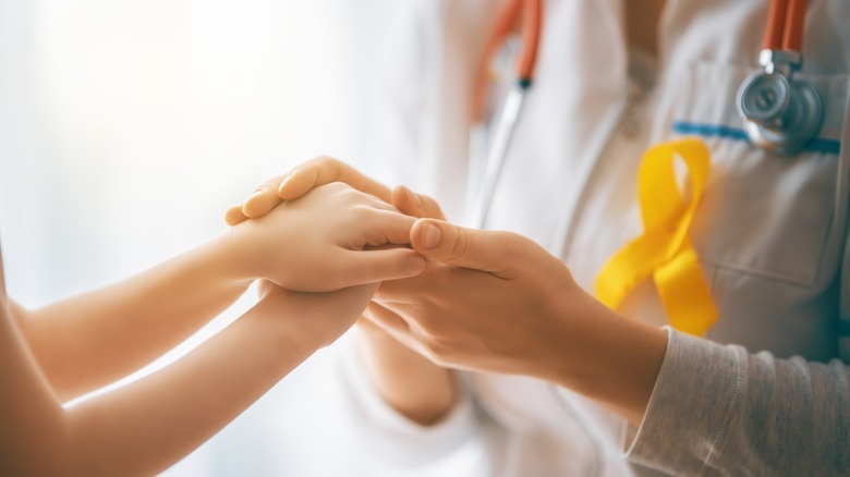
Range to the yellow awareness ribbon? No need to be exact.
54 cm.
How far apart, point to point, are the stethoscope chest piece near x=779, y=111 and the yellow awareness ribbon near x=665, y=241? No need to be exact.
9 cm.
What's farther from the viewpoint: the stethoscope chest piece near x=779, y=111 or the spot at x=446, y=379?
The spot at x=446, y=379.
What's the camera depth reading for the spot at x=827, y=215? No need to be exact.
51 cm.
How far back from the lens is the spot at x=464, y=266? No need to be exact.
47 cm.
